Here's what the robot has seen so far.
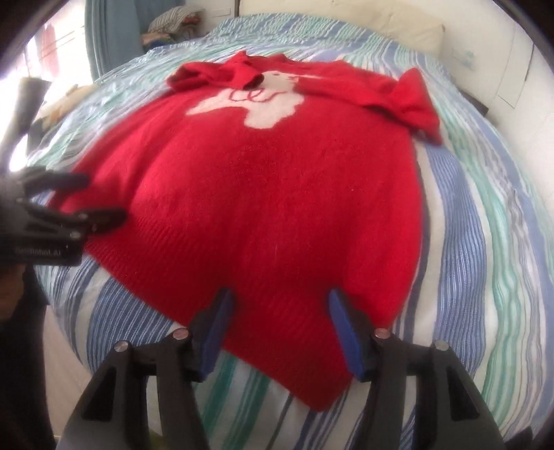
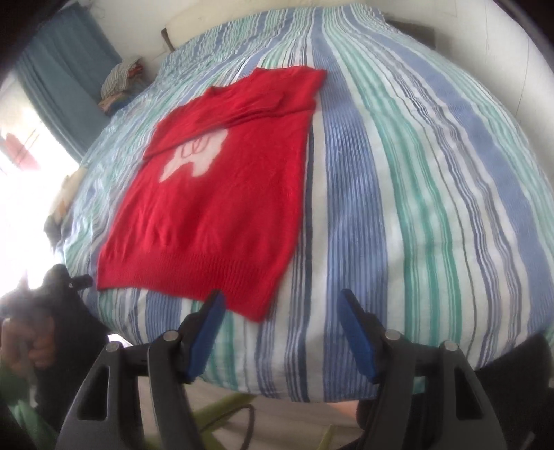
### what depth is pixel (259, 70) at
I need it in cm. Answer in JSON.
{"answer_cm": 37.7}

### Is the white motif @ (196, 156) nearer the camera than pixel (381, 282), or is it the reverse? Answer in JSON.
{"answer": "pixel (381, 282)"}

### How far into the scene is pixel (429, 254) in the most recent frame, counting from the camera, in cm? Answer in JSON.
{"answer_cm": 14.5}

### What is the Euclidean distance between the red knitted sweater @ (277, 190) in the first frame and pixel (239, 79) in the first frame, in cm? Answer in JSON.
{"answer_cm": 22.0}

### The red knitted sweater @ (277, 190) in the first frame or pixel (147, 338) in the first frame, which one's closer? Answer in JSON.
{"answer": "pixel (147, 338) in the first frame"}

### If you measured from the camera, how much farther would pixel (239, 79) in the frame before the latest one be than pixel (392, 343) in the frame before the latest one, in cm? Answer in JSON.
{"answer_cm": 16.3}

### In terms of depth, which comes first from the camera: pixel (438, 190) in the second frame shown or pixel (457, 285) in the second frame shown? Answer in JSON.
{"answer": "pixel (457, 285) in the second frame shown"}

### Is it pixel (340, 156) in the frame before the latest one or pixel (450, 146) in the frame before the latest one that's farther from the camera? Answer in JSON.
{"answer": "pixel (450, 146) in the frame before the latest one"}

